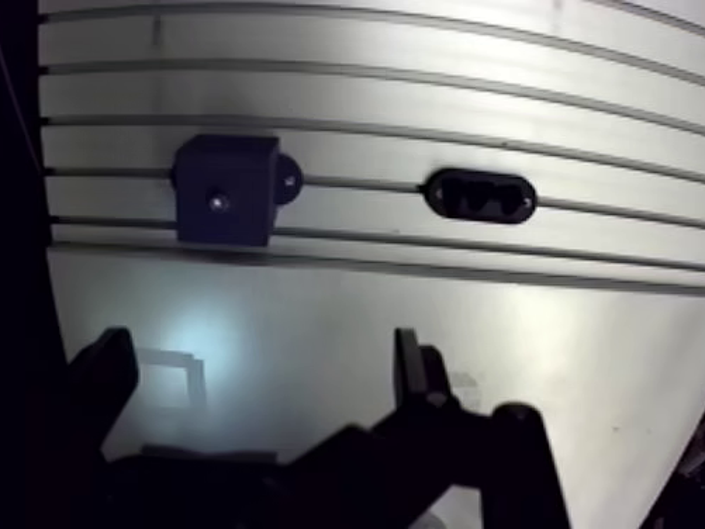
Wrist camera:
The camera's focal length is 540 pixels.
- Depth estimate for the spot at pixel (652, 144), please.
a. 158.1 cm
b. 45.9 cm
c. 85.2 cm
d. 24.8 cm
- b
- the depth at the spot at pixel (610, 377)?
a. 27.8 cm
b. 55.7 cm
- b
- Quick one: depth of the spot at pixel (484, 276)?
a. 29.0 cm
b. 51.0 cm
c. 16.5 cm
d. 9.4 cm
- b
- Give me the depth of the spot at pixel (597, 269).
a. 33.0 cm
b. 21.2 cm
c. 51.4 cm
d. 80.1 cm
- c
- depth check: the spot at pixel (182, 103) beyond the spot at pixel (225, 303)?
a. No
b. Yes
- a
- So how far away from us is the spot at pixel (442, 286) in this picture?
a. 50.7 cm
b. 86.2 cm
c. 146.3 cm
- a
